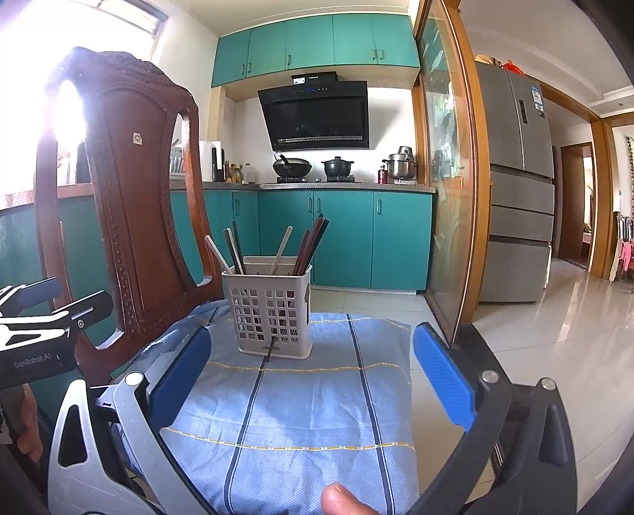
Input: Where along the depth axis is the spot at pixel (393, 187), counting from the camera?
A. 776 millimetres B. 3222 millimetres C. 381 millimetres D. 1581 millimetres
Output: D
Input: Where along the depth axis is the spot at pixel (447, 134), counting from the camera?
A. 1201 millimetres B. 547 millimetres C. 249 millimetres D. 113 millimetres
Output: A
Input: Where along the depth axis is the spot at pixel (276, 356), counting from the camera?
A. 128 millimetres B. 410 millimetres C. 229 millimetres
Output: B
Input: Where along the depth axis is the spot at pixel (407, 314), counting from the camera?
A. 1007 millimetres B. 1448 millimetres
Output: B
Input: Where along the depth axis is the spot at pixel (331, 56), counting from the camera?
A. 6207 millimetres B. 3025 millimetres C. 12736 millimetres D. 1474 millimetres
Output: D
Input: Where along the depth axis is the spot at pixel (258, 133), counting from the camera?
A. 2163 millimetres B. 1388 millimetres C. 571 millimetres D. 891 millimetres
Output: A
